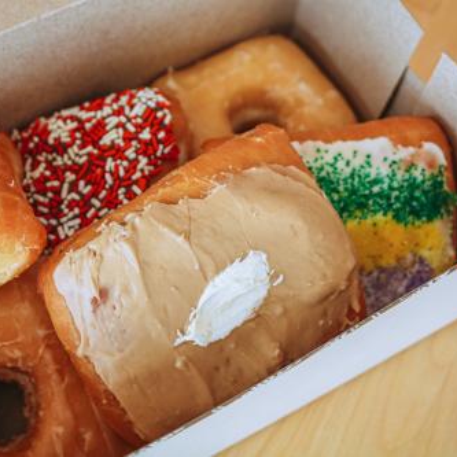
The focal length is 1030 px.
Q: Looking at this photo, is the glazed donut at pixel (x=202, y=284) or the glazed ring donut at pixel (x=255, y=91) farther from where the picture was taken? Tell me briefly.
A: Farther: the glazed ring donut
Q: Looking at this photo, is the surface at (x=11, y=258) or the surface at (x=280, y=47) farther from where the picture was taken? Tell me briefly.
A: Farther: the surface at (x=280, y=47)
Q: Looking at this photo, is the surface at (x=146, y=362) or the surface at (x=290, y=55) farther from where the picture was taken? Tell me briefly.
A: Farther: the surface at (x=290, y=55)
